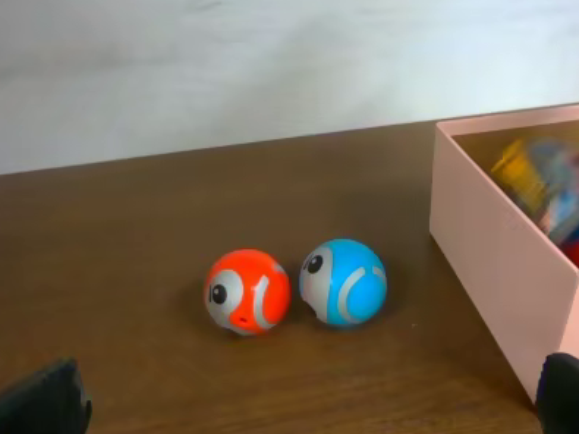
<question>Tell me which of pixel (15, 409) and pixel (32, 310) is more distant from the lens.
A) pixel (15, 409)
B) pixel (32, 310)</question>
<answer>B)</answer>
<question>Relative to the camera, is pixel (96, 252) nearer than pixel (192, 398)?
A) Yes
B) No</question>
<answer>B)</answer>
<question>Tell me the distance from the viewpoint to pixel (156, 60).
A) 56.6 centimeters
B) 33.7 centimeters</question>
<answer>A)</answer>
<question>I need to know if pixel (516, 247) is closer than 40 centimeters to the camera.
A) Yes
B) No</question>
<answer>A)</answer>
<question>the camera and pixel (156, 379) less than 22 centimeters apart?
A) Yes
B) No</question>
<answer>B)</answer>
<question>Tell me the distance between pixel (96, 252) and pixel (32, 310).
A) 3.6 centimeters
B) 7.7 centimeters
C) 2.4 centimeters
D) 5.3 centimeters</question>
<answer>B)</answer>
